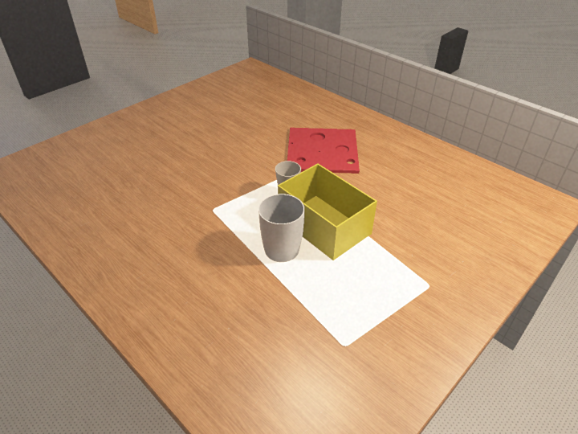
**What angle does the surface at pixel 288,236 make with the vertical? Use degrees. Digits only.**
2

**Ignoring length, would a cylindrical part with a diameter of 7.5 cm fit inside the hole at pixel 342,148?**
no

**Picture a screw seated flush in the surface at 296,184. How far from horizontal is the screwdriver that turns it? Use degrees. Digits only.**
0

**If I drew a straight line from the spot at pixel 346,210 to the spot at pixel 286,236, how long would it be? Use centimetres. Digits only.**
21.7

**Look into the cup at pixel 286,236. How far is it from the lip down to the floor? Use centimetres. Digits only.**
11.4

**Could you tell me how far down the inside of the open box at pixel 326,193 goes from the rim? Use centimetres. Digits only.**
9.6

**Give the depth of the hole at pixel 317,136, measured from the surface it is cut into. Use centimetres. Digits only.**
0.8

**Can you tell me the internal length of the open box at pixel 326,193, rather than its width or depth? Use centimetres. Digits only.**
17.8

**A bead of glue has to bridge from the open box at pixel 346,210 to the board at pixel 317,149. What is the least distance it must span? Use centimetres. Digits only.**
10.1

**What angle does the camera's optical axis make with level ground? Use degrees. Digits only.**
42

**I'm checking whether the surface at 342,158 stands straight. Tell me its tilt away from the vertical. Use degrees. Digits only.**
89

